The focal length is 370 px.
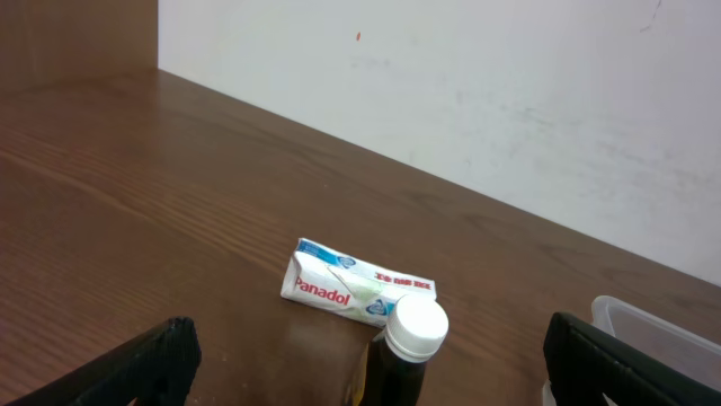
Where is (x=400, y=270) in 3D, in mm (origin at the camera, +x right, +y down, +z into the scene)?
(40, 71, 394)

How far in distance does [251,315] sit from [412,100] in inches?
16.56

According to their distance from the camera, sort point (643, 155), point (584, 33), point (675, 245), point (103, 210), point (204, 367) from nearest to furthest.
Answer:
point (204, 367)
point (103, 210)
point (584, 33)
point (643, 155)
point (675, 245)

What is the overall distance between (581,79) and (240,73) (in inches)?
21.42

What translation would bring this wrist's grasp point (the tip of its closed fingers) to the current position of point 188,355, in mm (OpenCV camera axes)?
(-43, 4, -4)

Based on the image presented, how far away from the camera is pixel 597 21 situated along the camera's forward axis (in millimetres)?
474

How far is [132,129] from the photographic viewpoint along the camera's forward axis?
0.483 metres

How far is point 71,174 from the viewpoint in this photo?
374 mm

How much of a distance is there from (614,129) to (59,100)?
2.545ft

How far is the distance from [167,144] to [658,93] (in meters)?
0.658

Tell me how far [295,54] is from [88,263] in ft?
1.457

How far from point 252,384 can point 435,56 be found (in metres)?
0.489

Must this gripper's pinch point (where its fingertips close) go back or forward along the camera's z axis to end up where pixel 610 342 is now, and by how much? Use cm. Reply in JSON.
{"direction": "back", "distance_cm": 2.1}

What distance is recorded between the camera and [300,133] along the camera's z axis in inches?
24.29

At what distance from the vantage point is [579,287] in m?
0.466

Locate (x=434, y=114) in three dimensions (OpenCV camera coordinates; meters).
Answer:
(0.113, -0.143, 0.584)

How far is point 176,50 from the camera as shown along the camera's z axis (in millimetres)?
661

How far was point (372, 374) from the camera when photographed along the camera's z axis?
19.8cm

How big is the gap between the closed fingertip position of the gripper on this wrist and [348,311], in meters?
0.226

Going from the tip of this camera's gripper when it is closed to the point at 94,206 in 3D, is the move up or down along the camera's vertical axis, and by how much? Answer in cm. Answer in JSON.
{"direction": "up", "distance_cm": 3.1}

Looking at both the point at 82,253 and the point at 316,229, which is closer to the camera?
the point at 82,253

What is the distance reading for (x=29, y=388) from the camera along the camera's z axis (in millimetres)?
209

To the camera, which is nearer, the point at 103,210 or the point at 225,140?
the point at 103,210

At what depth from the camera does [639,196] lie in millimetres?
553

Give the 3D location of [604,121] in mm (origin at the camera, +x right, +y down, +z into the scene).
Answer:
(346, -119, 521)

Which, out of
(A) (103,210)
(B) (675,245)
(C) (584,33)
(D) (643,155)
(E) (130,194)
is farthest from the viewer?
(B) (675,245)

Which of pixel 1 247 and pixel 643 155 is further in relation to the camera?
pixel 643 155
